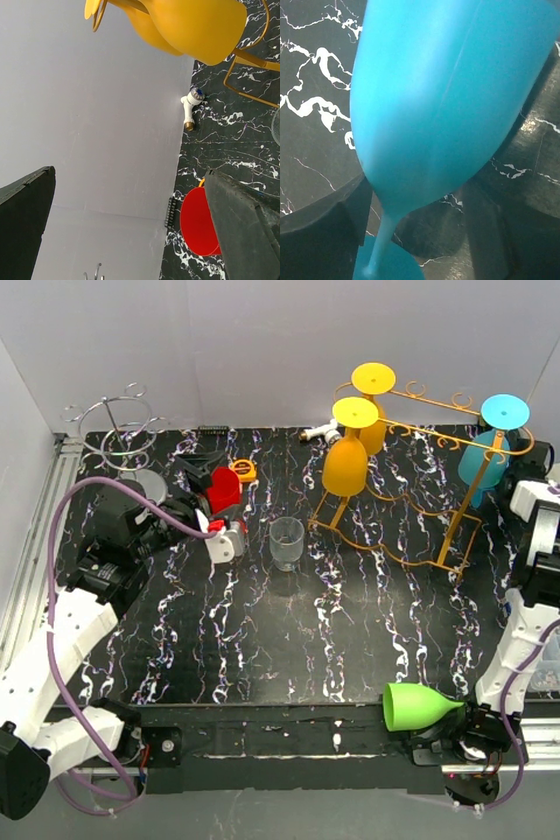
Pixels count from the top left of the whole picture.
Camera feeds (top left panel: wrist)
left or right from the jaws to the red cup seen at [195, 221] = Right.
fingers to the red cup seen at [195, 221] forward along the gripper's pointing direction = 2.3in.
